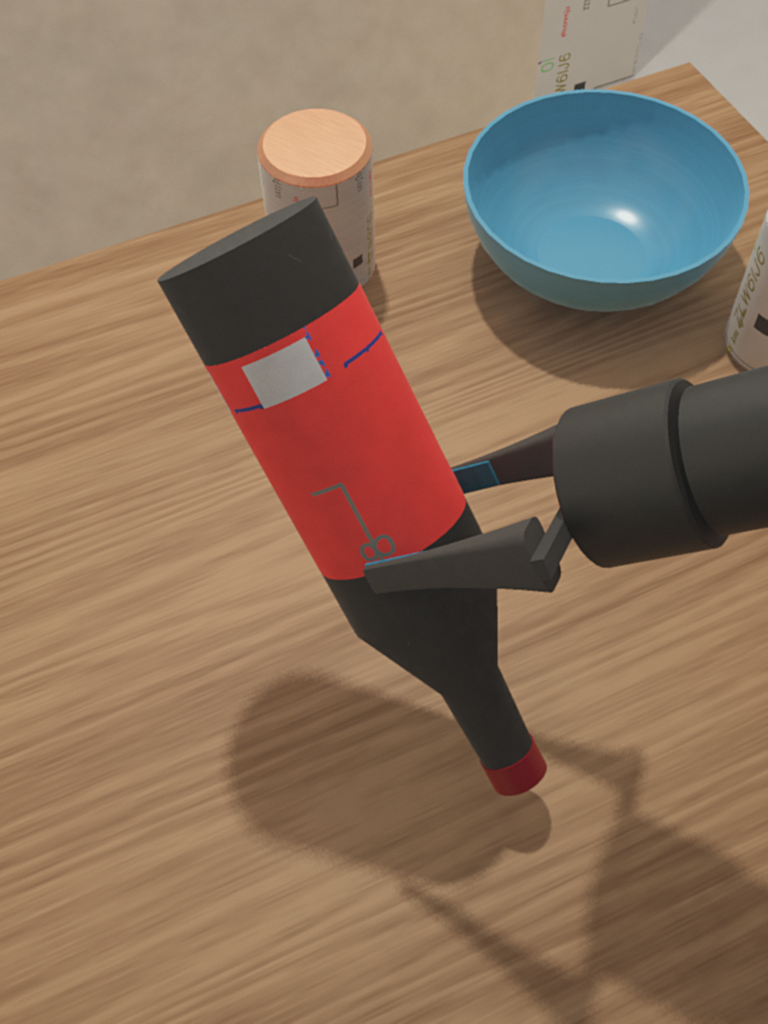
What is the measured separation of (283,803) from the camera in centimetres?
59.9

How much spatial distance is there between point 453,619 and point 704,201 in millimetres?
440

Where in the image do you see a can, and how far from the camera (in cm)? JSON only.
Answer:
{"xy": [325, 172], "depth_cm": 70.5}

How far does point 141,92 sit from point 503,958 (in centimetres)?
81.0

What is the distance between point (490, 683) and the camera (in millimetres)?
544

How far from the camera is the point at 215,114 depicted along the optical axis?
1.07m

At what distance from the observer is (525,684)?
0.64 meters

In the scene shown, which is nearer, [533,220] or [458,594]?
[458,594]

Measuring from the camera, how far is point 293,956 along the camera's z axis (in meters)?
0.56

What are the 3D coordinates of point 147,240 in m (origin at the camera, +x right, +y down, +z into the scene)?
(-0.174, -0.200, 0.830)

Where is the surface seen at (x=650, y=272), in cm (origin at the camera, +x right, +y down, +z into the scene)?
(18.9, -16.9, 79.8)

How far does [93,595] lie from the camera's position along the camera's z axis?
66.9 cm

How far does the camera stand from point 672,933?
0.56 m

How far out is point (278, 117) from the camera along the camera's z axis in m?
1.11

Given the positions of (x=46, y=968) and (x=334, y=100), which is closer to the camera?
(x=46, y=968)

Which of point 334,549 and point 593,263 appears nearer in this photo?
point 334,549

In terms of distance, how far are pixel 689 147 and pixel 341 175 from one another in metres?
0.27

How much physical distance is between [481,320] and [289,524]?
20.9 cm
